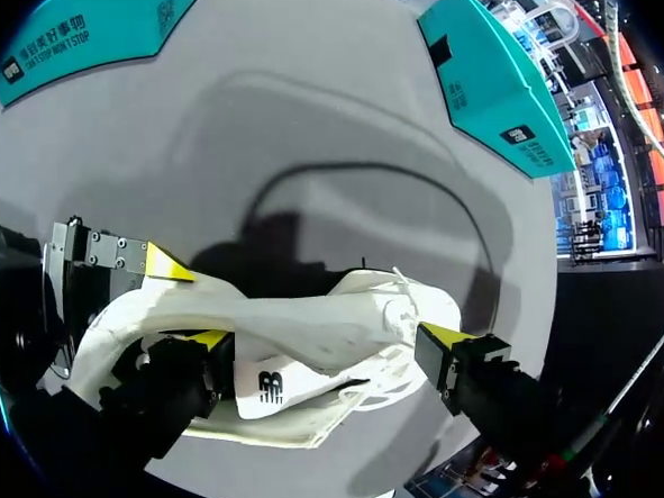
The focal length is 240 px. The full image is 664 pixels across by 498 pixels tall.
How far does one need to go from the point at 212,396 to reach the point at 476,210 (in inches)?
14.29

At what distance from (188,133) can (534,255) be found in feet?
2.156

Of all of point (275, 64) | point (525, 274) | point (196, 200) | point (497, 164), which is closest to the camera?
point (196, 200)

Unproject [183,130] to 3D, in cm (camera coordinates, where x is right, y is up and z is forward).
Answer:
(-12.7, 10.0, 15.7)

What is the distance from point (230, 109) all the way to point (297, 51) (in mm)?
114

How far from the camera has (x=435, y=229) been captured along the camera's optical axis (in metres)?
0.260

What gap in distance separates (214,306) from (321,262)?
0.374 ft

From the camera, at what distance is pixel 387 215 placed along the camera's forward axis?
23.3 centimetres

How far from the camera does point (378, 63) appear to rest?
24.2cm

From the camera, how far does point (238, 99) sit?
0.176 metres

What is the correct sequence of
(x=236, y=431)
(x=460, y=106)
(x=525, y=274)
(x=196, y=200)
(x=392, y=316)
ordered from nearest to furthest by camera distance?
(x=236, y=431), (x=392, y=316), (x=196, y=200), (x=460, y=106), (x=525, y=274)

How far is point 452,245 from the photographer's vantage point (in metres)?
0.273

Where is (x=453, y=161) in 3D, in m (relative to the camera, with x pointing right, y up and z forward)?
(0.168, 0.120, 0.283)

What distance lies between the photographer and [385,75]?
0.245m

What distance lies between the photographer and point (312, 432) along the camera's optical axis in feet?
0.275

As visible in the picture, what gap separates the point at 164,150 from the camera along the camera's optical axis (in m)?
0.151

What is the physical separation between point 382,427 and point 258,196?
292 millimetres

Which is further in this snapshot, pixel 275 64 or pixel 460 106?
pixel 460 106

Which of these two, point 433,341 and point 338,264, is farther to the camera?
point 338,264

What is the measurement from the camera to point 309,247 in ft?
0.658

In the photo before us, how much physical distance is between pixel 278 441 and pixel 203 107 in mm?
247

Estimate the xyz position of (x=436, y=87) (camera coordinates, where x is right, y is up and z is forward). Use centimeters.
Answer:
(16.6, 25.4, 28.6)

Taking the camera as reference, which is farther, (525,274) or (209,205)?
(525,274)
